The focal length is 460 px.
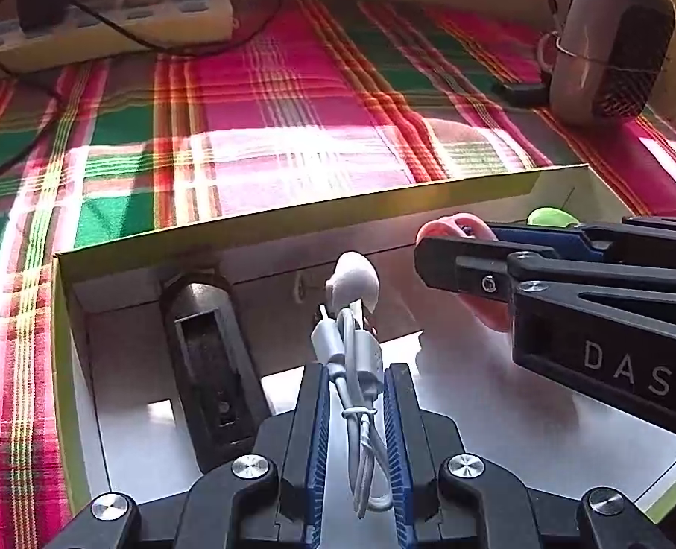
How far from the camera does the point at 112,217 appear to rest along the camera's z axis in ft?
0.61

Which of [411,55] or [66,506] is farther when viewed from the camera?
[411,55]

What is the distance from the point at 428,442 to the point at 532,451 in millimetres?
87

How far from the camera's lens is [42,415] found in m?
0.13

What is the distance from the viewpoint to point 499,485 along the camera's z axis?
0.233 feet

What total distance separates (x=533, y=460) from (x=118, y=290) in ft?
0.52

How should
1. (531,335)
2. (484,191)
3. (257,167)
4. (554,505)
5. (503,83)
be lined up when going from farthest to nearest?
(503,83) > (257,167) > (484,191) > (531,335) > (554,505)

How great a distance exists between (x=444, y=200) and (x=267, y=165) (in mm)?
91

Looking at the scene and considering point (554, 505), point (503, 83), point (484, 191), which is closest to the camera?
point (554, 505)

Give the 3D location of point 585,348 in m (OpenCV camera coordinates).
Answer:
(0.048, 0.015, 0.080)

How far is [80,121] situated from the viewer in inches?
9.12

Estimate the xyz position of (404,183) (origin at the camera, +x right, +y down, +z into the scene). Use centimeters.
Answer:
(3.4, -4.7, 23.2)

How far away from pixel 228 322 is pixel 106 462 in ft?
0.20

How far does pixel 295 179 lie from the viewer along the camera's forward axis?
8.67 inches

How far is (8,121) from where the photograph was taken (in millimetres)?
227

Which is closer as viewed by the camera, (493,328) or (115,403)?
(115,403)

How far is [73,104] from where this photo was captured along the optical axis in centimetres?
24.3

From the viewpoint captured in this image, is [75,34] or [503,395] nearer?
[503,395]

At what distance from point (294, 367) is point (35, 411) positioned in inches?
3.78

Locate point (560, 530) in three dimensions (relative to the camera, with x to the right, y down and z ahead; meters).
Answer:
(0.037, 0.044, 0.063)

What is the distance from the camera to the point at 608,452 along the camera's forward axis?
14.9 centimetres

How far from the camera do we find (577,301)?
0.275ft

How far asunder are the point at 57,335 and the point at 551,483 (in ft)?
0.56
